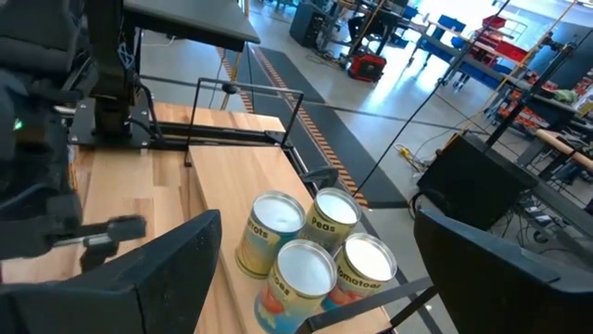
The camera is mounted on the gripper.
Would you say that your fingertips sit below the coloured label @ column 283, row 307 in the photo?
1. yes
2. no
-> 2
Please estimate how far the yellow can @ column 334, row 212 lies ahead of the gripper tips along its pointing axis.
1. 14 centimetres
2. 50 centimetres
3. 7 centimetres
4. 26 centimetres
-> 4
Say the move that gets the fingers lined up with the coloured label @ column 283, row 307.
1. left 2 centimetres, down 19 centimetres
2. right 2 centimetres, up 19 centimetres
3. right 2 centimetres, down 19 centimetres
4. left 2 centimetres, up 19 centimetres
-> 1
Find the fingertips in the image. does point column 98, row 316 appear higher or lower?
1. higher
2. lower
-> 2
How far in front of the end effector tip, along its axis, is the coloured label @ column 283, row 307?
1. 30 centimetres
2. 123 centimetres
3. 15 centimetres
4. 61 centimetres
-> 3
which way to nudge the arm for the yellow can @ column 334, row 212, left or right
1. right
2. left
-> 1
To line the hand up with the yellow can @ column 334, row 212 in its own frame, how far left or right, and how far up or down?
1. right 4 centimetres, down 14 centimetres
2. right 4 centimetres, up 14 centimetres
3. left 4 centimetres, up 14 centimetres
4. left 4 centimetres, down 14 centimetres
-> 1
